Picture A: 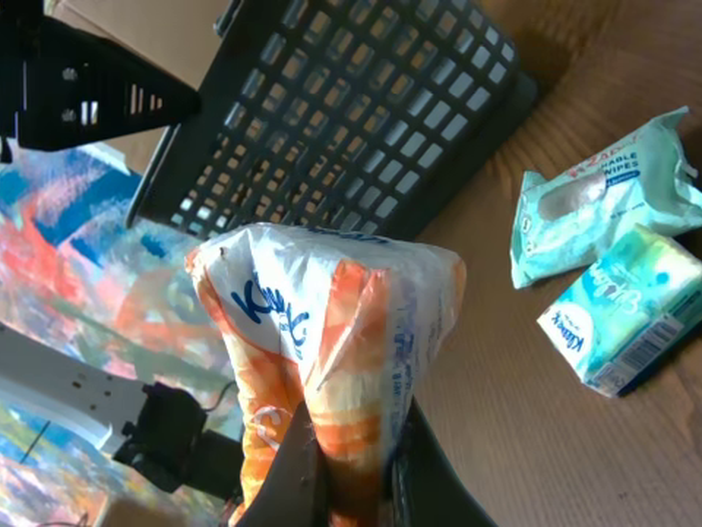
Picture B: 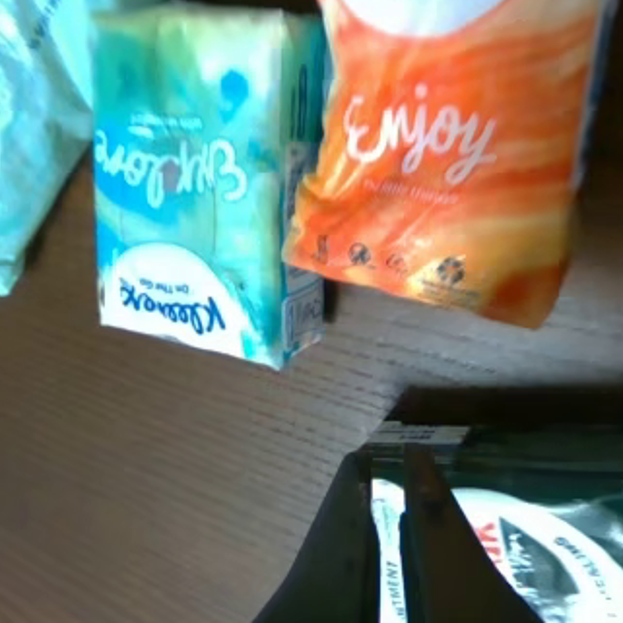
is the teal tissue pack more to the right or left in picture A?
Right.

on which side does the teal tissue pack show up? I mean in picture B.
Left.

